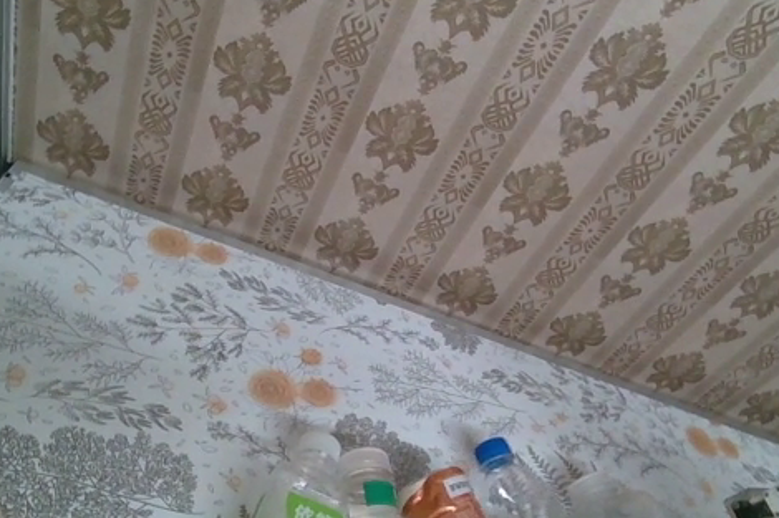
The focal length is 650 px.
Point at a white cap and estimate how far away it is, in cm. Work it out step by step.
Location: (362, 459)
Edges: (339, 462), (389, 458)
Span in pixels = sqrt((389 - 339)^2 + (462 - 458)^2) = 50 px
Real span: about 3.8 cm
Depth = focal length * real span / span in pixels = 650 * 3.8 / 50 = 49.4 cm
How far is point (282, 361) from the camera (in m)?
0.57
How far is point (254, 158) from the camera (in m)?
0.61
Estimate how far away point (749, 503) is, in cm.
44.0
